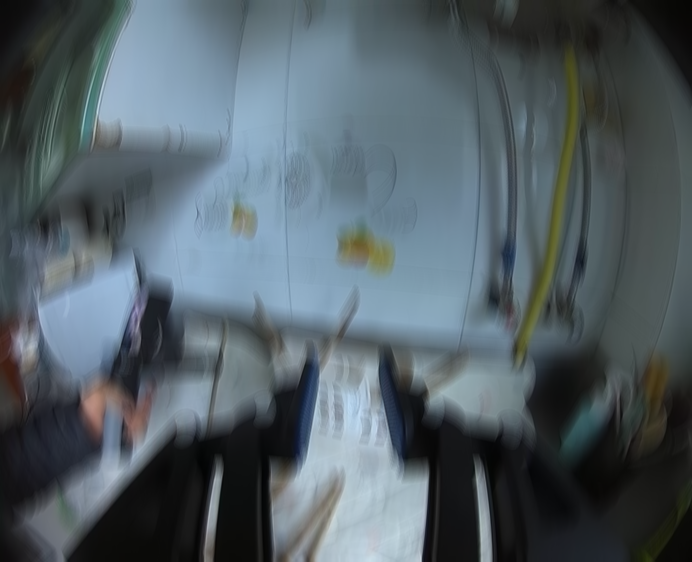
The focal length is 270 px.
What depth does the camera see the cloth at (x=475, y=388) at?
43.3 centimetres
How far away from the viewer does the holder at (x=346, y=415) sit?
33.8 centimetres
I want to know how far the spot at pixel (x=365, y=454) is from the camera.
35.3 centimetres
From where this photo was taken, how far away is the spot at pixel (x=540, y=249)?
35.7 centimetres
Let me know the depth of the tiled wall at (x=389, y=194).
40.4 centimetres
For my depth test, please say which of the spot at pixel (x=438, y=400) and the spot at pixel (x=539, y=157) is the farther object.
The spot at pixel (x=438, y=400)
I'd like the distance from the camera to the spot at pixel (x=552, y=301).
35.8 centimetres
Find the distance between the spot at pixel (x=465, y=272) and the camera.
41.2 centimetres
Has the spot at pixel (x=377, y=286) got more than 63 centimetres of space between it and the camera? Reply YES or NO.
NO
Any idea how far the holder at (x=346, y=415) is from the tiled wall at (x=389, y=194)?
34.0 centimetres
